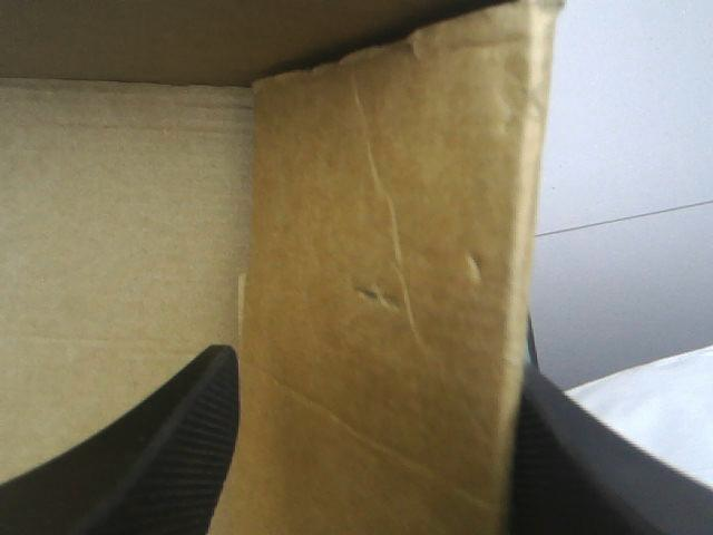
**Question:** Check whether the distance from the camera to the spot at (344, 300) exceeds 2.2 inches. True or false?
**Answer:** True.

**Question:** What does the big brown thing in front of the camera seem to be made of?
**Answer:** It seems to be made of cardboard.

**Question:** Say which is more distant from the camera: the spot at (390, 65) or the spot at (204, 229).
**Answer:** The spot at (204, 229).

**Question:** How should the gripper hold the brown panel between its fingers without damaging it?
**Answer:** Grip it gently but firmly, since squeezing too hard could crease or crush it.

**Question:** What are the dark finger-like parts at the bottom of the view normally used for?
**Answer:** They are normally used for gripping and holding things.

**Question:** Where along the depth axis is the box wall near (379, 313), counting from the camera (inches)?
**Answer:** About 4.6 inches.

